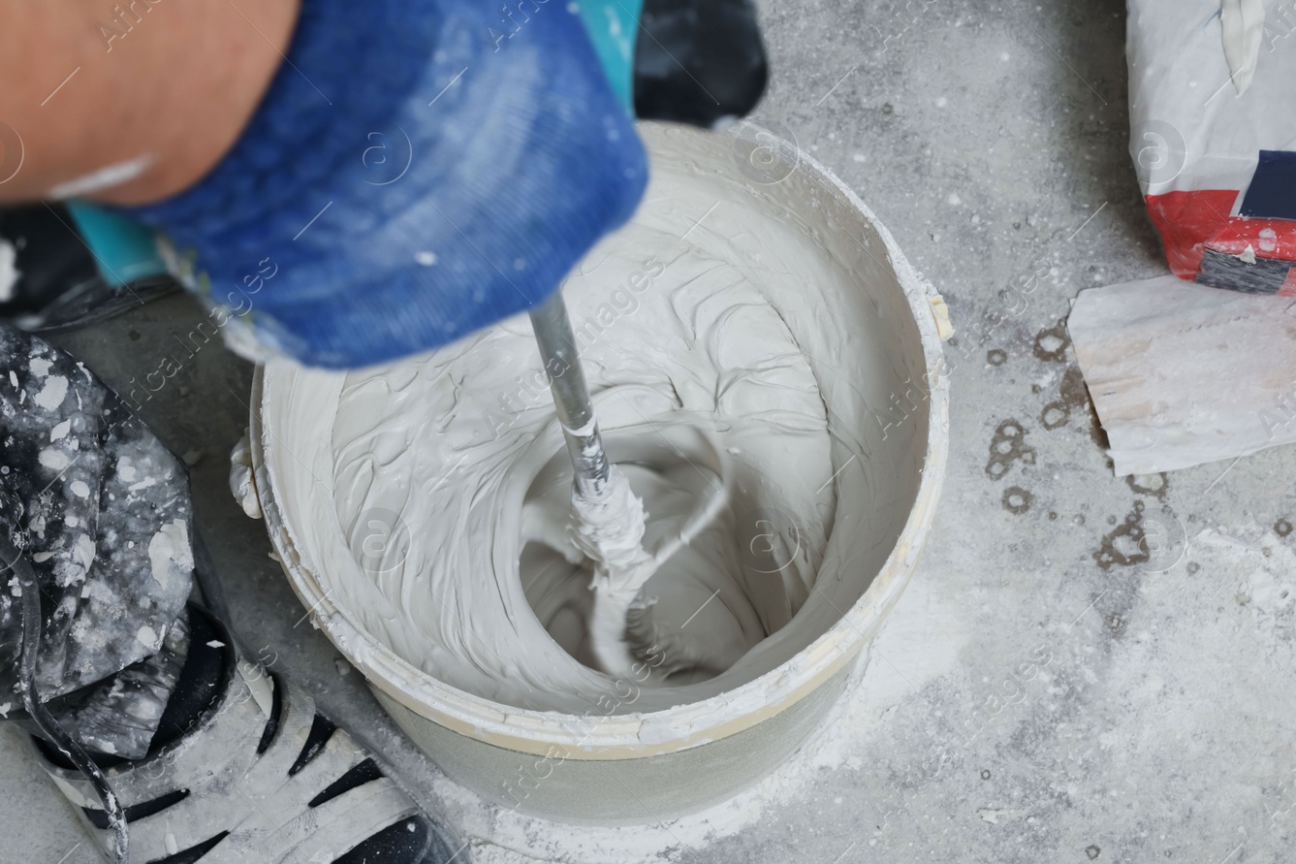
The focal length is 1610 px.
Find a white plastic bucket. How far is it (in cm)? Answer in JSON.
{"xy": [846, 582], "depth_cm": 73.2}
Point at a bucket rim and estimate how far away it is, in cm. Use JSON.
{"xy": [678, 717], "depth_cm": 64.5}
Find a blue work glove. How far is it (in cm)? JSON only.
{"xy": [414, 127], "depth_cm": 42.3}
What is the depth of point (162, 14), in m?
0.388
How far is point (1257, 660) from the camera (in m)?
0.904
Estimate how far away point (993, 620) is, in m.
0.921
